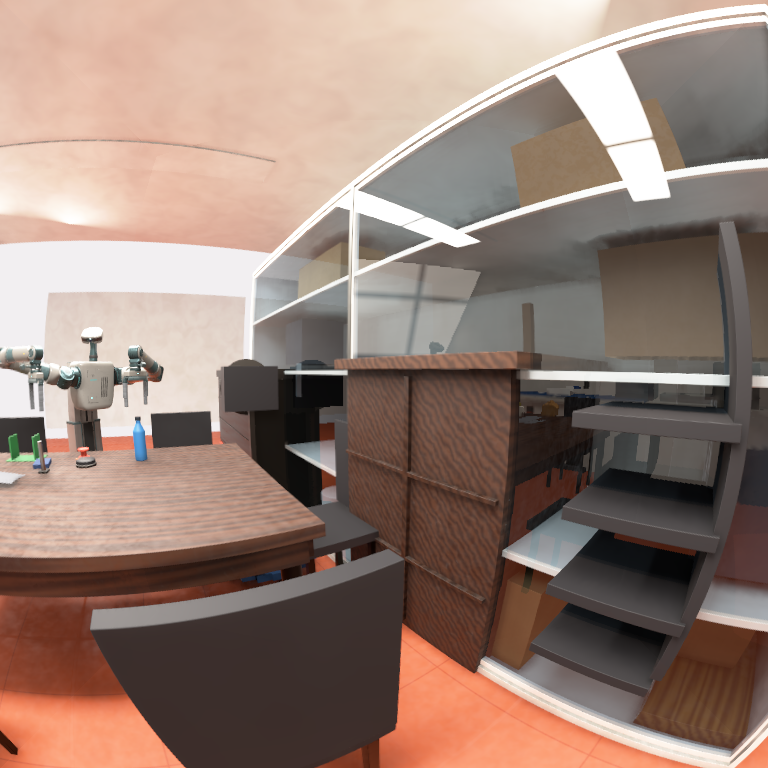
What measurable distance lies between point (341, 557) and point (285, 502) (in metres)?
1.039

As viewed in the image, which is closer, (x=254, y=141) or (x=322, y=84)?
(x=322, y=84)

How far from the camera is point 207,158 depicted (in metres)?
2.203

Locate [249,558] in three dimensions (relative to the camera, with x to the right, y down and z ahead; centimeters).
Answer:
(-36.8, 47.8, 78.6)

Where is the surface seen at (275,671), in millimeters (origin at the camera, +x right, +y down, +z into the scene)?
(-146, 386, 319)

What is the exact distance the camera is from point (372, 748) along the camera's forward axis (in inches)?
18.85

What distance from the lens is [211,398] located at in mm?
7512

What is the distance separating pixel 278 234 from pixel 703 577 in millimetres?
5015

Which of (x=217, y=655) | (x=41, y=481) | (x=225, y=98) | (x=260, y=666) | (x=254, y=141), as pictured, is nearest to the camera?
(x=217, y=655)

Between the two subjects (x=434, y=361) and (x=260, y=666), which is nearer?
(x=260, y=666)

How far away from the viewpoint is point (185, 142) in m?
1.924

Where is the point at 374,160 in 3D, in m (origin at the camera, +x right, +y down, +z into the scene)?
(-0.085, -2.008, 2.565)

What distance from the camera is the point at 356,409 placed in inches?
64.99

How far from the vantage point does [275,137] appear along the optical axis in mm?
2114

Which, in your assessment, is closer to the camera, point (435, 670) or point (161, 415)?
point (435, 670)

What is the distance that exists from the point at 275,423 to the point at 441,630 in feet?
6.345

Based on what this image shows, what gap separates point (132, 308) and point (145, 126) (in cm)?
616.2

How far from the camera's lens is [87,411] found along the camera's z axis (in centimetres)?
160.4

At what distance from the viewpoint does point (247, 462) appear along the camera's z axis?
58.94 inches

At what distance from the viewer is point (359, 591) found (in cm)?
39.7

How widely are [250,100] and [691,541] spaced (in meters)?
3.005

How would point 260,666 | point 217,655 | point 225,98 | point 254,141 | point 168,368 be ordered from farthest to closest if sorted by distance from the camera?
point 168,368 > point 254,141 > point 225,98 > point 260,666 > point 217,655

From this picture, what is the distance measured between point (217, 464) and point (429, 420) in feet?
3.288
